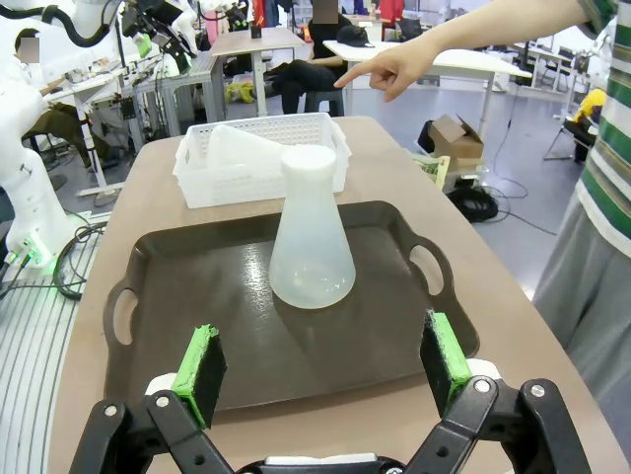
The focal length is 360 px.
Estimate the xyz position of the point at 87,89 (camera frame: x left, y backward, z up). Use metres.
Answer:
(1.589, -1.943, 1.079)

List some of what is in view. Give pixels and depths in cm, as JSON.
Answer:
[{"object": "cardboard box", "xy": [455, 137], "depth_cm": 196.3}, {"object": "pale ribbed floor panel", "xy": [30, 365], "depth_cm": 46.4}]

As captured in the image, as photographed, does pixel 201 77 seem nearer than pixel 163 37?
No

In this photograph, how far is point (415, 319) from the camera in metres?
0.397

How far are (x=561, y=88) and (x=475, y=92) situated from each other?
1843mm

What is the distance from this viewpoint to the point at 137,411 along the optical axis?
0.294 ft

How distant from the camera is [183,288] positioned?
43.5 cm

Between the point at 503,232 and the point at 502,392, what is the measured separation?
2.130 metres

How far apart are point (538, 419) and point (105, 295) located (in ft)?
1.637

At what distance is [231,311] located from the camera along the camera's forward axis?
16.13 inches

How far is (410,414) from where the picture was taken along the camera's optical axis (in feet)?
1.020

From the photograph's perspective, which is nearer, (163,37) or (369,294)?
(369,294)

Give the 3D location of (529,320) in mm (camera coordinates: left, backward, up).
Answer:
(-269, -388, -95)

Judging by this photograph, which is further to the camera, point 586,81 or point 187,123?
point 586,81

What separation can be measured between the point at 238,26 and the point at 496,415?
3.281 m

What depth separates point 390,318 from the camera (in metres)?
0.399

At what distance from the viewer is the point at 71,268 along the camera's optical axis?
0.660 m

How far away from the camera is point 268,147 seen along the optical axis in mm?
607
